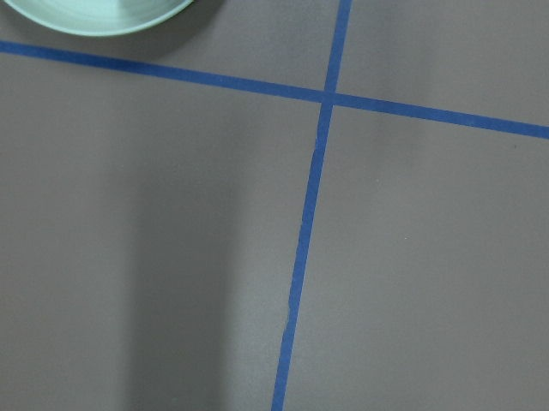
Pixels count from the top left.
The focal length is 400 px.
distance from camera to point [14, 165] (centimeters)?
34.5 centimeters

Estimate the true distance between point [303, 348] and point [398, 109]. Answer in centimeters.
22.5 centimeters

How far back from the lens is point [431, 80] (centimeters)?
33.4 centimeters

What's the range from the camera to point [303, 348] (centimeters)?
35.0 centimeters

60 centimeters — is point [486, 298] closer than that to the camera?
yes

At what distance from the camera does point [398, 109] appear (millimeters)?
336 millimeters

